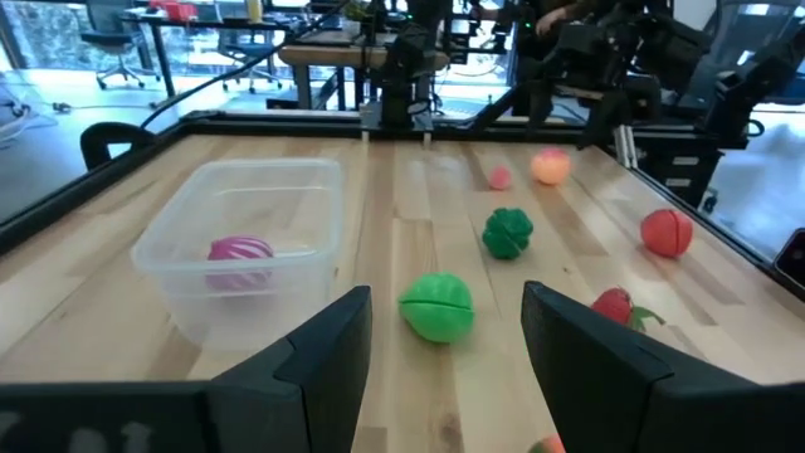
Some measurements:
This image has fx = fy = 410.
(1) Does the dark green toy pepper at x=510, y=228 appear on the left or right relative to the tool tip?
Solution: right
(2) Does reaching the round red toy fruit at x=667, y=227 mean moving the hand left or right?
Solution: right
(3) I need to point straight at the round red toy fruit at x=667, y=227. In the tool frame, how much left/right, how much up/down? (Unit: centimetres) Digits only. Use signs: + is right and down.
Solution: [25.1, 8.0]
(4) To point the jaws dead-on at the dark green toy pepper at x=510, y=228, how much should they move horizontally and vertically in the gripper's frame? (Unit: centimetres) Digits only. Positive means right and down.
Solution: [8.6, 7.3]
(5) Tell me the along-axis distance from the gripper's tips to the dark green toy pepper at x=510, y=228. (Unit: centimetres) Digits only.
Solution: 26.5
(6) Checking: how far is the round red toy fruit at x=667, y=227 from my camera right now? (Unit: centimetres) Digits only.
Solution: 40.6
